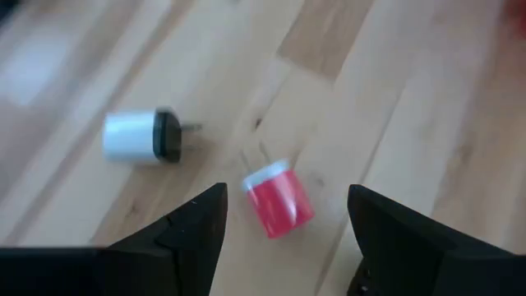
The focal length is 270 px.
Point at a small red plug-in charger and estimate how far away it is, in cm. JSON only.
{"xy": [278, 201], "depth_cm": 13.6}
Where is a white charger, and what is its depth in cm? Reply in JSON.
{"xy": [141, 136], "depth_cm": 14.5}
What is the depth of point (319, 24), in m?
0.195
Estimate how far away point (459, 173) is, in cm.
16.8
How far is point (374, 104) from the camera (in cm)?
18.0
